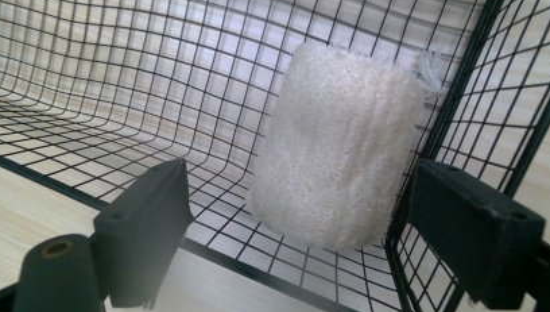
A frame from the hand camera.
Q: What's the camera depth reading for the loofah at pixel (301, 223) in centimeters?
A: 11.3 centimetres
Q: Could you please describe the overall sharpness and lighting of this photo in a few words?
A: Slightly soft, with a bright haze
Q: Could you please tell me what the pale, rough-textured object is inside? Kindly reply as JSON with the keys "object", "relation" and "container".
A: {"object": "pale, rough-textured object", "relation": "in", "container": "wire mesh basket"}
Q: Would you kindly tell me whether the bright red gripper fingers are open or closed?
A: The gripper fingers are open, but they are black or dark grey rather than bright red.
